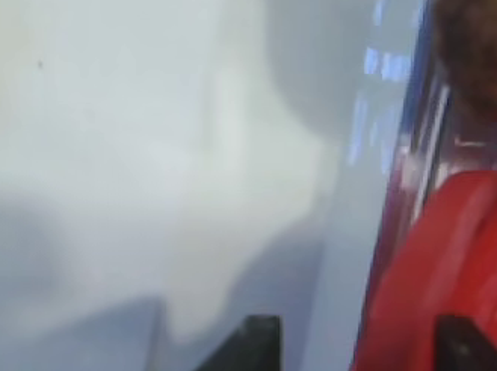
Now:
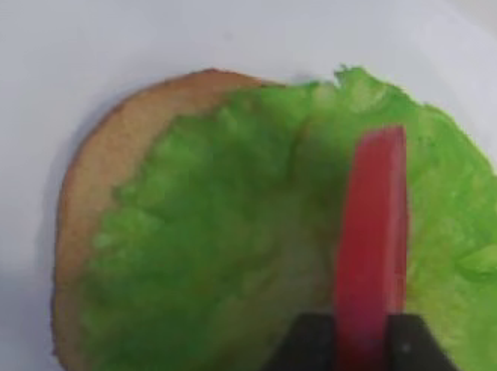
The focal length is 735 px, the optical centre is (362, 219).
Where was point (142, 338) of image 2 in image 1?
out of view
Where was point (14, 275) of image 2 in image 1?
out of view
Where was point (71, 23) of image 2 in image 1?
out of view
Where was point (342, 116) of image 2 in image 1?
out of view
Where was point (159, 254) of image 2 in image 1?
out of view
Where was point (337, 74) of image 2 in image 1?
out of view
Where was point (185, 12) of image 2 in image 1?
out of view
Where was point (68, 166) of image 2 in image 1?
out of view
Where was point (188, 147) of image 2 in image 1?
out of view
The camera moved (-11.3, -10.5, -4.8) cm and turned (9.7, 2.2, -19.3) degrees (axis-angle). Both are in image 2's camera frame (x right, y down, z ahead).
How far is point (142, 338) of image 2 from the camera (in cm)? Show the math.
Same point in image 1: out of view, so can't triangulate
Estimated depth ~ 17.9 cm
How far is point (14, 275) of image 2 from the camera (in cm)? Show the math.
Same point in image 1: out of view, so can't triangulate
Estimated depth ~ 19.5 cm
